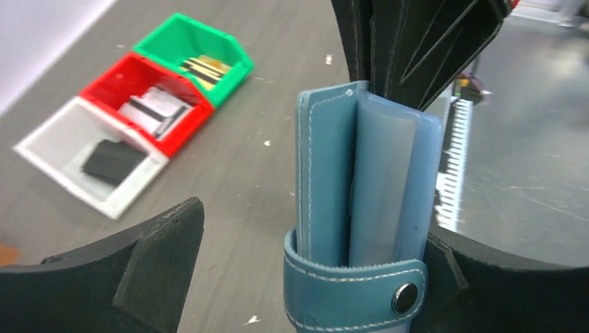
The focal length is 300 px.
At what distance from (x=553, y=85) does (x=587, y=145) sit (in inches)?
5.43

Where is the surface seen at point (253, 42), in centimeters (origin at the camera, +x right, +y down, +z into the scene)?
(-8.9, -26.9, 65.2)

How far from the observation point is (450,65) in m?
0.146

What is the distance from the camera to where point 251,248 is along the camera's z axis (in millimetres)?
448

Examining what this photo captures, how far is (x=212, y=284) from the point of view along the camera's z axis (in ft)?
1.395

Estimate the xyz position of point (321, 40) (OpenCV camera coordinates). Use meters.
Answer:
(0.059, -0.271, 0.650)

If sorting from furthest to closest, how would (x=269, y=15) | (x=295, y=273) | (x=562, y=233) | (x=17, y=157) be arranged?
1. (x=269, y=15)
2. (x=17, y=157)
3. (x=562, y=233)
4. (x=295, y=273)

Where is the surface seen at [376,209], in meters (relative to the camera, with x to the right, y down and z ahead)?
(0.024, 0.013, 0.088)

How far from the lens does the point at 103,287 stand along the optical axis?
70 mm

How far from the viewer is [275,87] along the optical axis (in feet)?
1.941

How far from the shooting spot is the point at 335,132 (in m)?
0.088

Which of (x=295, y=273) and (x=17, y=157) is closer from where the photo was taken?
(x=295, y=273)

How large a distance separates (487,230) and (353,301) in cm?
46.4

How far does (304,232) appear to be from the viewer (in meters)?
0.088

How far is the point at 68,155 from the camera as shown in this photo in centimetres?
50.7

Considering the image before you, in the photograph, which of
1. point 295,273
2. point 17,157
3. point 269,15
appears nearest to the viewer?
point 295,273

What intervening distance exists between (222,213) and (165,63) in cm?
27.9

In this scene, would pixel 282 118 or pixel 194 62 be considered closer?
pixel 282 118

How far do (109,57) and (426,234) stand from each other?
749 millimetres

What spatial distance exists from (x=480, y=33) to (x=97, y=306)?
6.92 inches

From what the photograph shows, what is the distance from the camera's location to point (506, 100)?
56.4cm

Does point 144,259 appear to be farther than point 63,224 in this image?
No

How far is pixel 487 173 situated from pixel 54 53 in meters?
0.887
